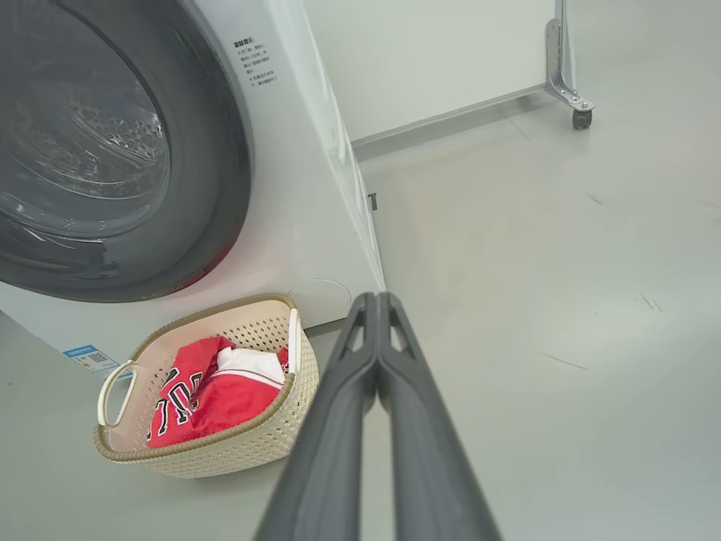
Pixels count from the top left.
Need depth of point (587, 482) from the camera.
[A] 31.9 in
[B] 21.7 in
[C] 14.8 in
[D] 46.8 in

C

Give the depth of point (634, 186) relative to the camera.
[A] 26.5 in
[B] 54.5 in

A

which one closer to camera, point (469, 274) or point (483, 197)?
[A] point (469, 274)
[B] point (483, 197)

A

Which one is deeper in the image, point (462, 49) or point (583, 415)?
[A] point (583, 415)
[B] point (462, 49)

B

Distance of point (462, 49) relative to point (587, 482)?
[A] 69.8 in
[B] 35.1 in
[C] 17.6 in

B

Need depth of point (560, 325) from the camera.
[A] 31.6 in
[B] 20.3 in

B

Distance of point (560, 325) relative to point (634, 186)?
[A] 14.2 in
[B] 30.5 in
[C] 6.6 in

A

